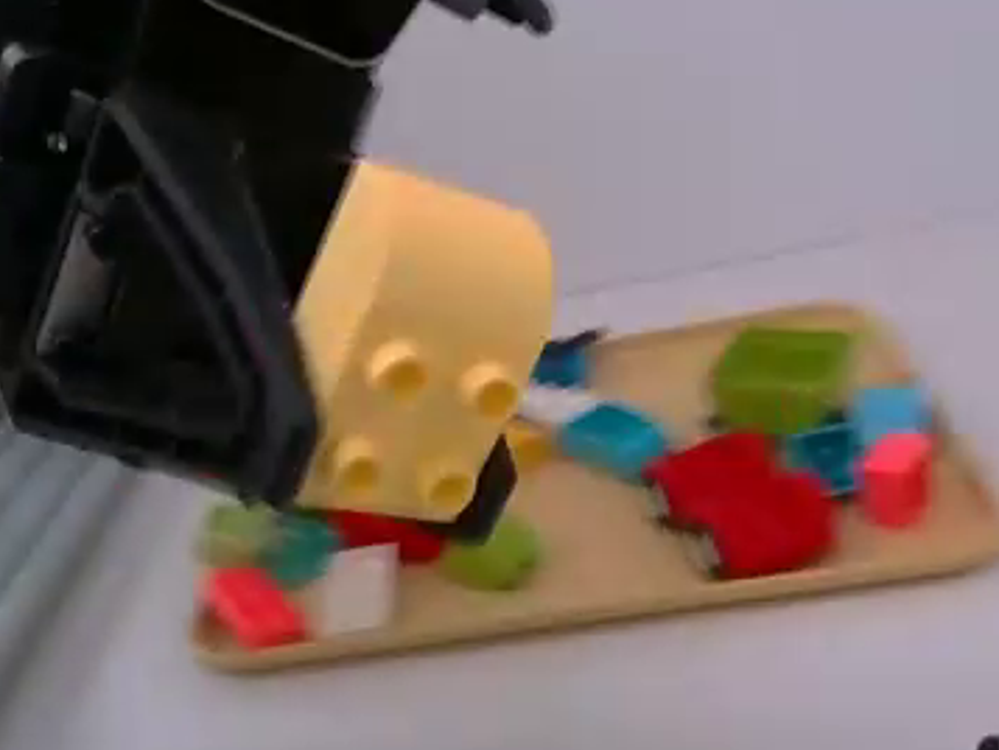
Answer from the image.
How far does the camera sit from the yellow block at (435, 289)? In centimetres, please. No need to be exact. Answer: 16 centimetres
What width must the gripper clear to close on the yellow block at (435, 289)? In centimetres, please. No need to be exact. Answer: 3 centimetres
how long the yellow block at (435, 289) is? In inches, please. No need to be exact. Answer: 2 inches
